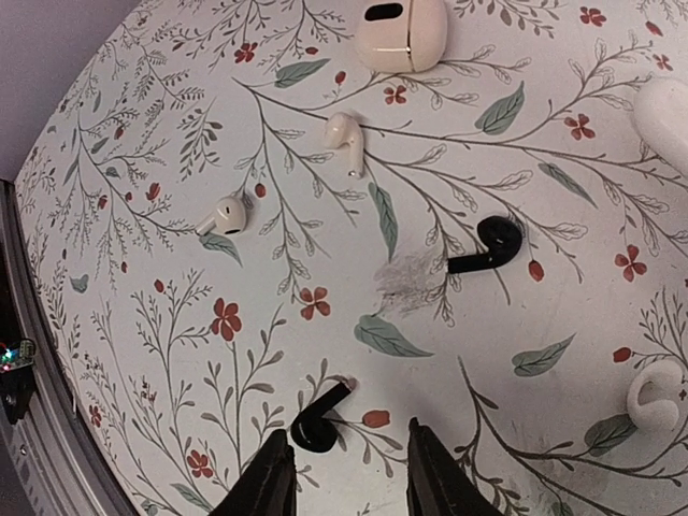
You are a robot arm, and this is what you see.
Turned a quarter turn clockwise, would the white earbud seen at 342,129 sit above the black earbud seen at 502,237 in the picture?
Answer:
yes
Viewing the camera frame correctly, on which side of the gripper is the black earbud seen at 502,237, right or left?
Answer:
right
